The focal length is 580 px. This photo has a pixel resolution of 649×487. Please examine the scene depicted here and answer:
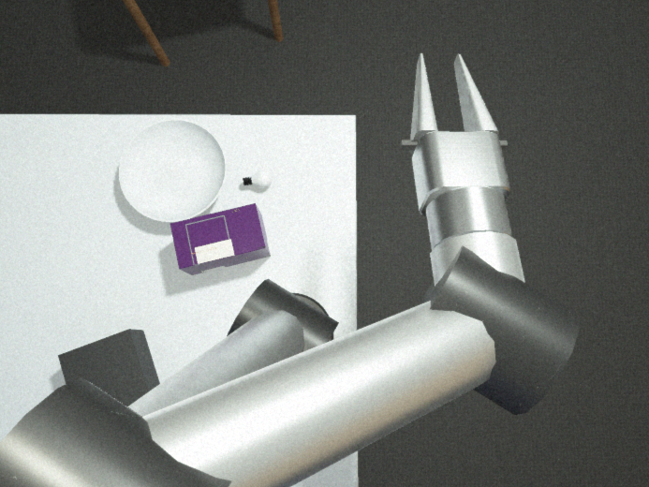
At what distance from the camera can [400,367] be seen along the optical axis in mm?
387

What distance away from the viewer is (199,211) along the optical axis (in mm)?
886

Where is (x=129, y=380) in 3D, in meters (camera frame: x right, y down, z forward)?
(-0.271, 0.191, 0.815)

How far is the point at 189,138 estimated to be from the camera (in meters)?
0.929

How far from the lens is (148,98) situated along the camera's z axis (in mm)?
1877

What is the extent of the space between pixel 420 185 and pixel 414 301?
4.117 feet

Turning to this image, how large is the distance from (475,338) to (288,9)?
174.5 cm

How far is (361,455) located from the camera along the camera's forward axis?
5.492ft

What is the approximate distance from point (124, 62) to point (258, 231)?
52.52 inches

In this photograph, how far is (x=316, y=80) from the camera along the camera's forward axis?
1.880 m

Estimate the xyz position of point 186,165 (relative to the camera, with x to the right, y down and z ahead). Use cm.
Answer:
(-22.1, -12.6, 93.2)

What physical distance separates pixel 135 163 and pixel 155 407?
0.622m

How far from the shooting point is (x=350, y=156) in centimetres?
93.5

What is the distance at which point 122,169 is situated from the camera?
0.900 metres

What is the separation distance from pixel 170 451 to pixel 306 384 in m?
0.089

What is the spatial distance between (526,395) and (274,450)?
0.204 meters

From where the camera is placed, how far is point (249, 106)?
1.867 meters

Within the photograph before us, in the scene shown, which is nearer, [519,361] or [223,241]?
[519,361]

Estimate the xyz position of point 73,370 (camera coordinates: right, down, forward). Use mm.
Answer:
(-350, 177, 819)
